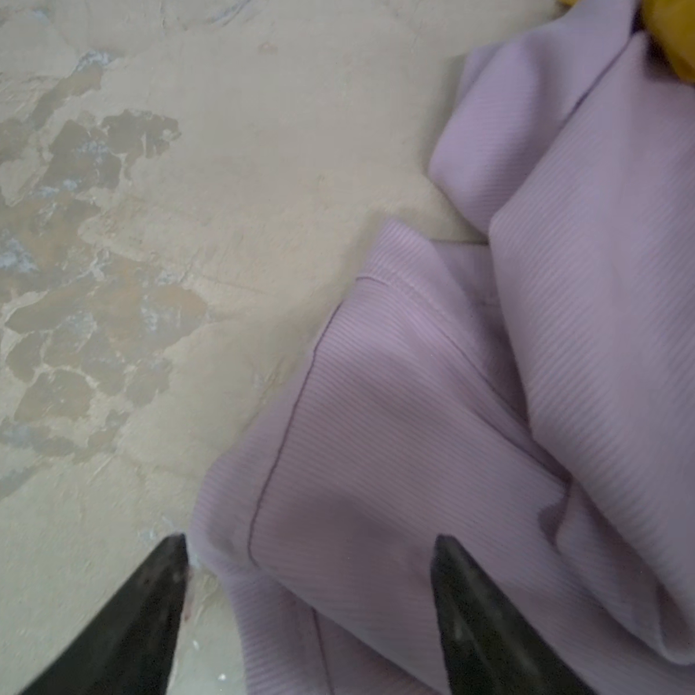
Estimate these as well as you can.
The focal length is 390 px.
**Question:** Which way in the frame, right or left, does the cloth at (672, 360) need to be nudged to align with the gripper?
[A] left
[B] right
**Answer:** [A] left

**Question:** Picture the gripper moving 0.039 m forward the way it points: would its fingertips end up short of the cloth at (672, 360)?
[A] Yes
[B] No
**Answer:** [B] No

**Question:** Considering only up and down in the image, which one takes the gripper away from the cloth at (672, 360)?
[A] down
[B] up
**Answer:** [A] down

